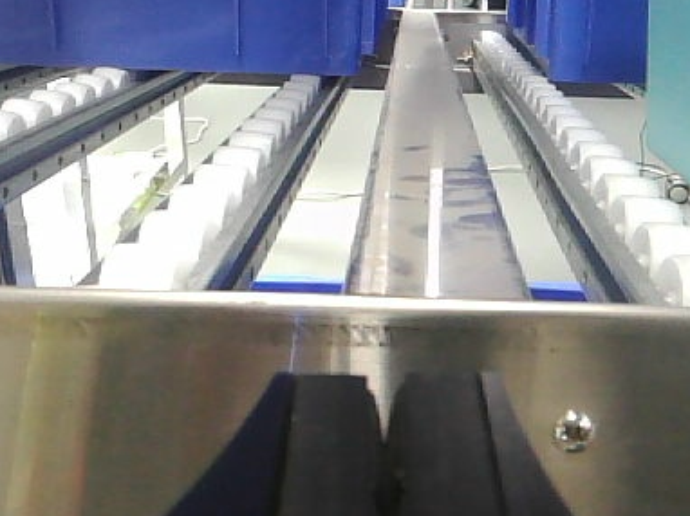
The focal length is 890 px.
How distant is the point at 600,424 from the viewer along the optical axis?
197 millimetres

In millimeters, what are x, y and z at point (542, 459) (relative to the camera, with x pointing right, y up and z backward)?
(43, -44, -199)

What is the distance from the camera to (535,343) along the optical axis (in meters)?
0.20

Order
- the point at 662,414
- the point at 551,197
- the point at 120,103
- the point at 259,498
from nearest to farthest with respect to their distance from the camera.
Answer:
the point at 259,498
the point at 662,414
the point at 551,197
the point at 120,103

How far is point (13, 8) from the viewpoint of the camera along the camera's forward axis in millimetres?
670

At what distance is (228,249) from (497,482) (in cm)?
27.8

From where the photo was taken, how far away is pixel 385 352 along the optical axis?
0.20 meters

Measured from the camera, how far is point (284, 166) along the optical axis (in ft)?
1.66

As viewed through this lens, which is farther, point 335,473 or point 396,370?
point 396,370

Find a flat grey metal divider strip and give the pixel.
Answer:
(432, 174)

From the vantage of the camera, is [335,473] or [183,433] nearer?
[335,473]

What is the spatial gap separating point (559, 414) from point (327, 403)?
110mm

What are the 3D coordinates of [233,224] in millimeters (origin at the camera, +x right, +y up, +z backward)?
(-47, 14, -379)

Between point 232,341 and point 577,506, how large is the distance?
83mm

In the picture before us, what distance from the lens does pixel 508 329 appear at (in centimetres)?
19.7

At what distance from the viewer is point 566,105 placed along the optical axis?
0.57 meters

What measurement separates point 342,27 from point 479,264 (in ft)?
1.40

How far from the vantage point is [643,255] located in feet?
1.08
